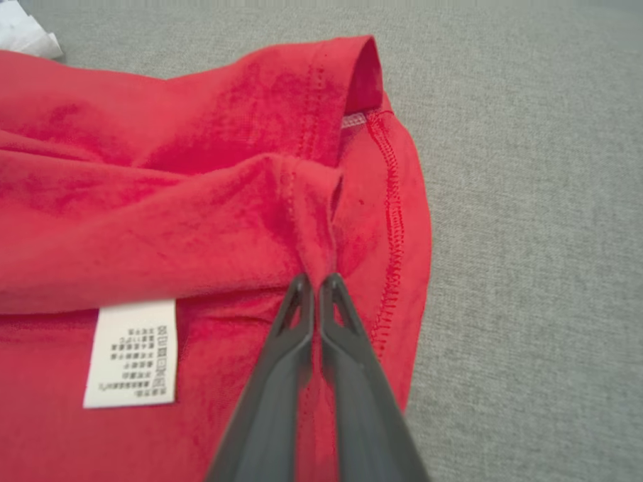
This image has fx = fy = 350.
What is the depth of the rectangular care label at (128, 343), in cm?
10.4
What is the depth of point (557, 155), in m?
0.16
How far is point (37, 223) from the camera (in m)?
0.12
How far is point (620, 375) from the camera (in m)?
0.12
